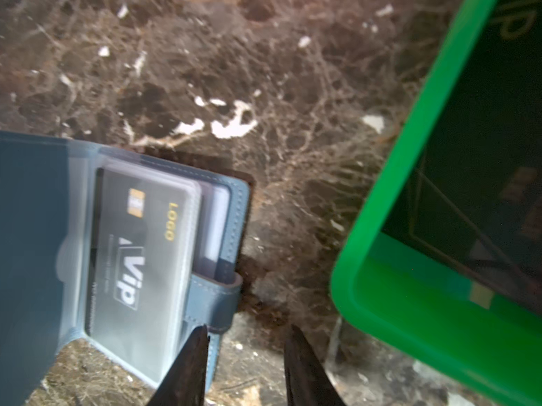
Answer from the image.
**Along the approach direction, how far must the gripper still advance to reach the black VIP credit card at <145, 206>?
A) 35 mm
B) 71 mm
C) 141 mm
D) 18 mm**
A

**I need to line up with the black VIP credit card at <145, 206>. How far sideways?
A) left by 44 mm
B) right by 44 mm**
A

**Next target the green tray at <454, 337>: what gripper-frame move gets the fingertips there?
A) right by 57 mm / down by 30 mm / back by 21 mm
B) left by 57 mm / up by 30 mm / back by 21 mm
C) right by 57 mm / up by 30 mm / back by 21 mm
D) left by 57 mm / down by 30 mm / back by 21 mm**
C

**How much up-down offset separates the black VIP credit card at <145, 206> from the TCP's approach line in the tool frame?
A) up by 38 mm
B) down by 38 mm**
A

